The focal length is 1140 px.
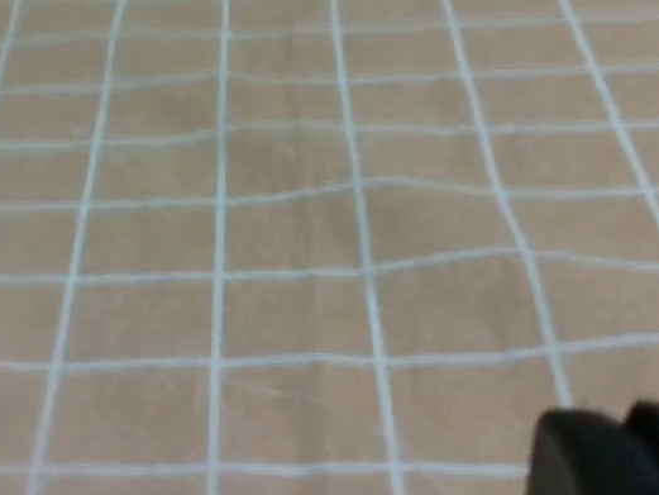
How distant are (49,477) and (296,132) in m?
0.164

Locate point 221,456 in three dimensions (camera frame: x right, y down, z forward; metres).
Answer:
(-0.028, 0.054, 0.297)

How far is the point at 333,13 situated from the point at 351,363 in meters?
0.190

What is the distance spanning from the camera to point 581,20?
47.1cm

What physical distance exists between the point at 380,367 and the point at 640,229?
10.5 cm

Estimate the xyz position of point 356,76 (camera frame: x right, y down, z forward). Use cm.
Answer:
(1.0, -6.4, 43.3)

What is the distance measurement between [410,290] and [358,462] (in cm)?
6.6

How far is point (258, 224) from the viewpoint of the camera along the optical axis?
366 millimetres

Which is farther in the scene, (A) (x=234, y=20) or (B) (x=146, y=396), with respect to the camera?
(A) (x=234, y=20)

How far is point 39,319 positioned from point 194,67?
0.463ft

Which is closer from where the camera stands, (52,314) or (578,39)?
(52,314)

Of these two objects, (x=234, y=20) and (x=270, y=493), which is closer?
(x=270, y=493)

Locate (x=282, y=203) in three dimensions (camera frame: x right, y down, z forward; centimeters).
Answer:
(-1.5, -1.4, 37.5)

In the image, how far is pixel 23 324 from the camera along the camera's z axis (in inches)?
12.82

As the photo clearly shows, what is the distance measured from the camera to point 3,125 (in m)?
0.396

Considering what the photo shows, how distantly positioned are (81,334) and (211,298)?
0.133 ft

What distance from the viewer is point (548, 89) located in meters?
0.433

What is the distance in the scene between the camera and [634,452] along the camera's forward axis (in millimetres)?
113

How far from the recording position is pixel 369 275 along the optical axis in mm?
353

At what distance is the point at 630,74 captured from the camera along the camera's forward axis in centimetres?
44.3

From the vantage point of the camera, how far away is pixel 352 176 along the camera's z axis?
38.8 centimetres
